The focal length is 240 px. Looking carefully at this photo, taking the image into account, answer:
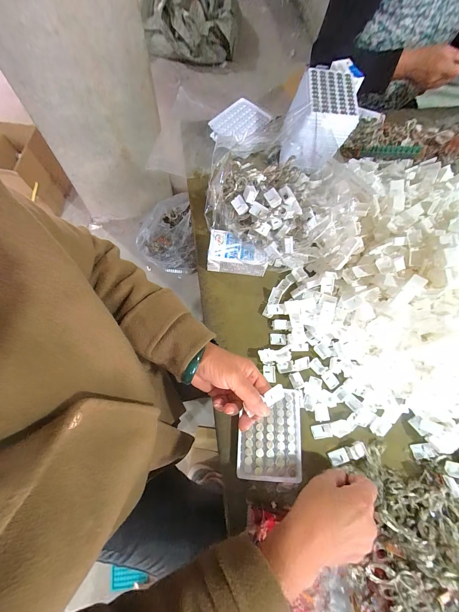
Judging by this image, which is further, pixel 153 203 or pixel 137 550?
pixel 153 203

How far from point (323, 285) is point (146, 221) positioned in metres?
0.941

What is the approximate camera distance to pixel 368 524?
0.258m

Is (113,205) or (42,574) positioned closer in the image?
(42,574)

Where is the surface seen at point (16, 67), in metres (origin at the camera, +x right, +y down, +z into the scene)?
(-0.588, -0.645, 0.664)

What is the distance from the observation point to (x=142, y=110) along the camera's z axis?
87.3 cm

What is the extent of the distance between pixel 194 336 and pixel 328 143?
449 millimetres

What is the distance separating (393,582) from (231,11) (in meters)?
2.135

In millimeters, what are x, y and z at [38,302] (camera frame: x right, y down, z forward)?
(-151, -1, 179)

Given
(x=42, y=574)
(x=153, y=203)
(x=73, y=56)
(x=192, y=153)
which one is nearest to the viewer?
(x=42, y=574)

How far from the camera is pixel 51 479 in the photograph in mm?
155

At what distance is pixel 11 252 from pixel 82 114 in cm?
95.2

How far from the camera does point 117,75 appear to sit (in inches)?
30.28

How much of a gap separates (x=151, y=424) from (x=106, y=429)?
51 mm

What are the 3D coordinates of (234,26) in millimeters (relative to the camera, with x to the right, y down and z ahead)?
(11, -1480, 1412)

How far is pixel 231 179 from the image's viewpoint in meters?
0.422

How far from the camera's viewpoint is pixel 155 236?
43.21 inches

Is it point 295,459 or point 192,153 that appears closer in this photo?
point 295,459

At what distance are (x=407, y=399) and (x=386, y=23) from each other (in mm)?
871

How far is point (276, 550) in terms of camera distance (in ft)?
0.745

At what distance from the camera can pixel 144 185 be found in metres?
1.120

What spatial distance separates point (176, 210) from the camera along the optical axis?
1177 mm

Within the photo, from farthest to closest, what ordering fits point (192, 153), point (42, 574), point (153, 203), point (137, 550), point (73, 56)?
point (153, 203)
point (73, 56)
point (192, 153)
point (137, 550)
point (42, 574)
